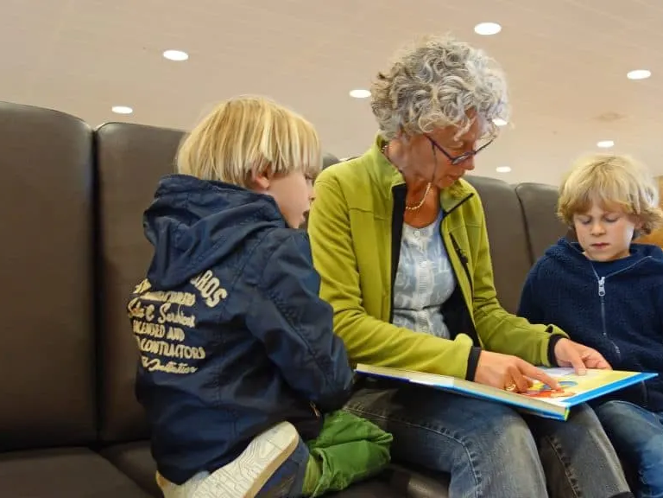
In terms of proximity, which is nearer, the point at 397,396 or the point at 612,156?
the point at 397,396

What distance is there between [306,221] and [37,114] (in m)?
0.60

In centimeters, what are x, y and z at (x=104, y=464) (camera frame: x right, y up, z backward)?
(-39, -38, -117)

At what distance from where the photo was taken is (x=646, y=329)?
1.40 m

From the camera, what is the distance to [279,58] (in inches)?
168

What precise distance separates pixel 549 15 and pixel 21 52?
319cm

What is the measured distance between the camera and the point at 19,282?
4.10 feet

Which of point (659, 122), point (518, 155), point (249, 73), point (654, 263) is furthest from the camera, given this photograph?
point (518, 155)

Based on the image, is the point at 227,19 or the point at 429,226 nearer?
the point at 429,226

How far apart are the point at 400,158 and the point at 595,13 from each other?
276cm

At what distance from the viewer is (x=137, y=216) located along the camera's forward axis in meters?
1.40

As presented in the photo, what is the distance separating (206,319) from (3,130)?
26.5 inches

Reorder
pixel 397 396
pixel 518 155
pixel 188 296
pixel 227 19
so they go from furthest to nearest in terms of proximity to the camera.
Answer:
pixel 518 155 → pixel 227 19 → pixel 397 396 → pixel 188 296

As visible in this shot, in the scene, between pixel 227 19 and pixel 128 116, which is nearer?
pixel 227 19

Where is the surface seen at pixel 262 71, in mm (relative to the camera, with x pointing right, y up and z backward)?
(-467, 1214, -4529)

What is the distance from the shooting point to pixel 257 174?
1.05 meters

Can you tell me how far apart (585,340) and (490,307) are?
22 cm

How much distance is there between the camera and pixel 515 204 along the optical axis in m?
1.98

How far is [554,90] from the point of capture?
4.73 metres

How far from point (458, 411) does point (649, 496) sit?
1.29ft

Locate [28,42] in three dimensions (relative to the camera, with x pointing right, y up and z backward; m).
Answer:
(-1.81, 1.23, -4.05)

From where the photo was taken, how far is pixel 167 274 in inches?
37.7

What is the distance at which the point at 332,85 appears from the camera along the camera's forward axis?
4786 mm
